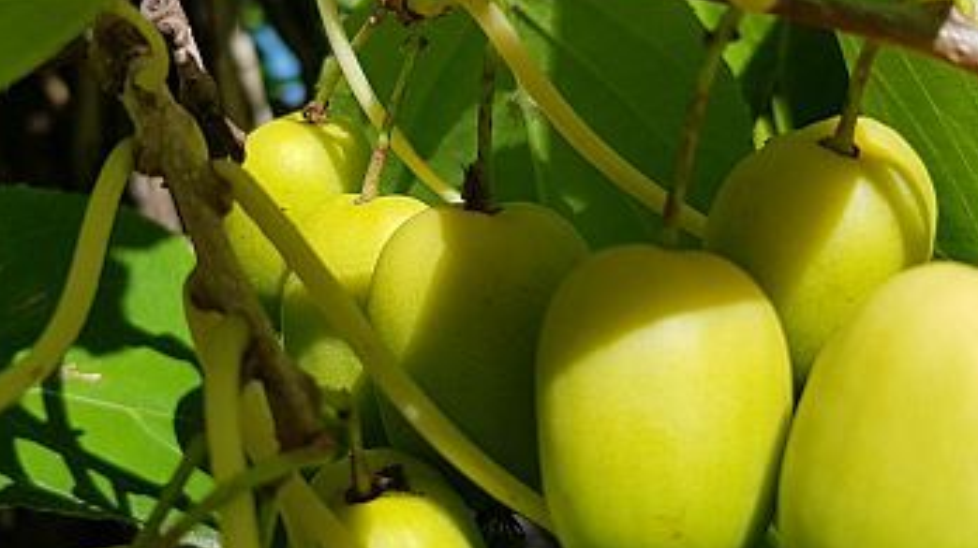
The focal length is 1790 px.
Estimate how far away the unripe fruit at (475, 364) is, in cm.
16.2
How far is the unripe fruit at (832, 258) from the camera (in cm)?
15.6
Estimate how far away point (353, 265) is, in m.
0.185
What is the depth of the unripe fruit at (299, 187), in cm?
21.2
